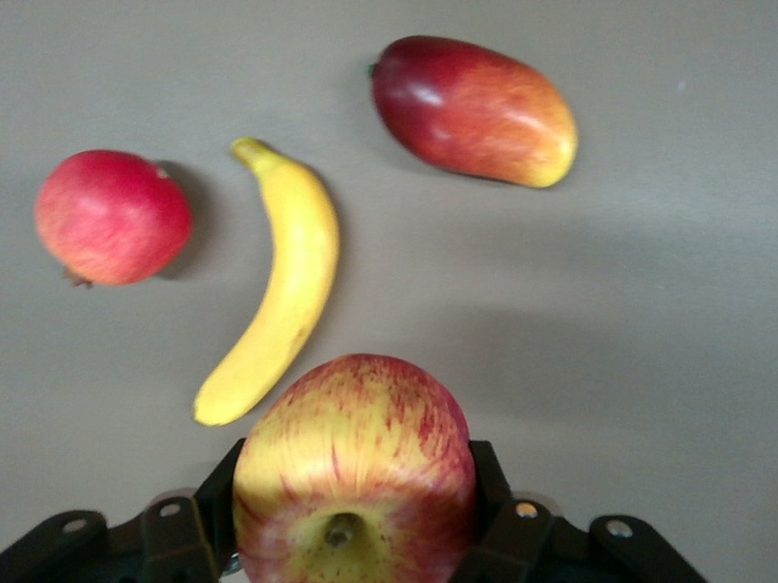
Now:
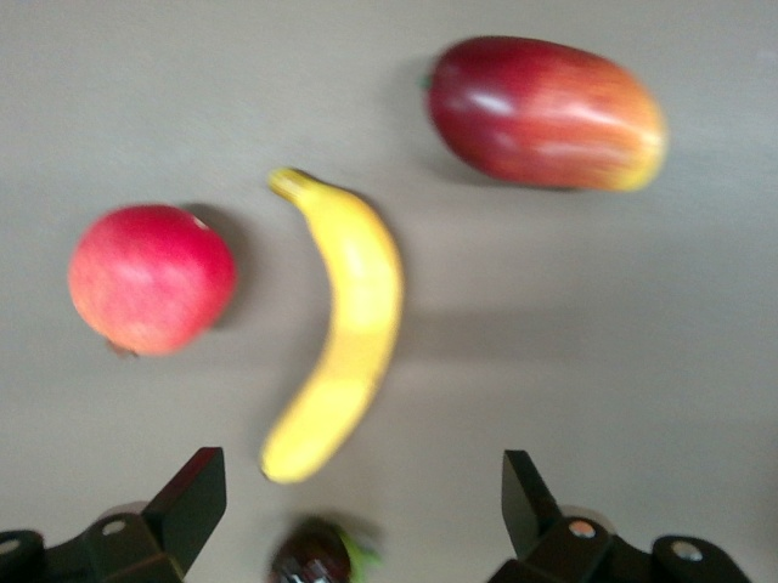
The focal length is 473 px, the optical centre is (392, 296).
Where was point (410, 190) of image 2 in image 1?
[358, 170]
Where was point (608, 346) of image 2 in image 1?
[527, 335]
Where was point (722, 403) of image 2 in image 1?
[629, 402]
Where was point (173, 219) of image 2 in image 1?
[136, 164]
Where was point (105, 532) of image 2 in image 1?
on the gripper
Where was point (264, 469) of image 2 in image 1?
[196, 415]
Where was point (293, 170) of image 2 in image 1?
[254, 140]
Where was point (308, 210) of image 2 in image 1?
[261, 175]
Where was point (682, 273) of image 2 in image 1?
[598, 274]
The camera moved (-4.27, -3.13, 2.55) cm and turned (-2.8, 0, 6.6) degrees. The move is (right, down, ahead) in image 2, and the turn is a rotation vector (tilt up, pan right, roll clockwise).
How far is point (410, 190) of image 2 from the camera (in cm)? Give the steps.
Match in image 1: (358, 170)
Lens distortion: small
With the camera's turn undone = (358, 170) rotated by (2.8, 0, -6.6) degrees = (342, 150)
Disparity in x = 342 - 410 = -68 px
Pixels from centre = 342 - 392 = -50 px
Depth = (focal length · move right - pixels from centre · move ahead) / disparity = (473 · (-4.27) - (-50) · 2.55) / (-68) = (-2019.71 - (-127.5)) / (-68) = -1892.21 / (-68) = 27.8 cm
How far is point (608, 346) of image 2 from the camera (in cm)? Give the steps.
Match in image 1: (527, 335)
Lens distortion: small
With the camera's turn undone = (527, 335) rotated by (2.8, 0, -6.6) degrees = (529, 296)
Disparity in x = 529 - 608 = -79 px
Pixels from centre = 529 - 392 = 137 px
Depth = (focal length · move right - pixels from centre · move ahead) / disparity = (473 · (-4.27) - 137 · 2.55) / (-79) = (-2019.71 - 349.35) / (-79) = -2369.06 / (-79) = 30.0 cm
